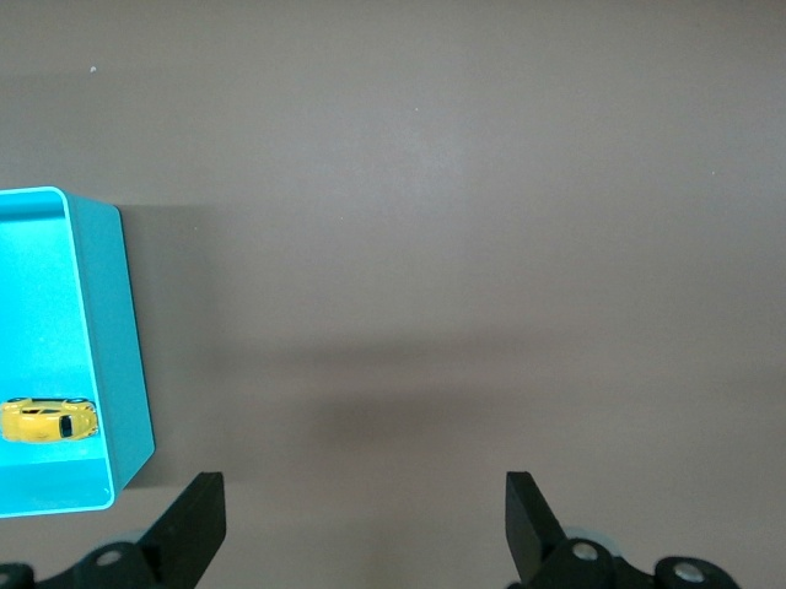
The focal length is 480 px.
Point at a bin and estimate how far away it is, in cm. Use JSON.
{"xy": [117, 369], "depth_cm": 49.5}
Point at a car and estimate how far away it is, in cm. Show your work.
Pixel: (49, 421)
Opposite edges: (49, 399), (49, 442)
Size in the image = 442 - 399 = 43 px
Physical size: about 4.8 cm
Depth = focal length * physical size / size in the image = 480 * 4.8 / 43 = 53.6 cm
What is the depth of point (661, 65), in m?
0.514
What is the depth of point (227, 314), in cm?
55.0
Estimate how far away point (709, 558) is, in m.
0.598
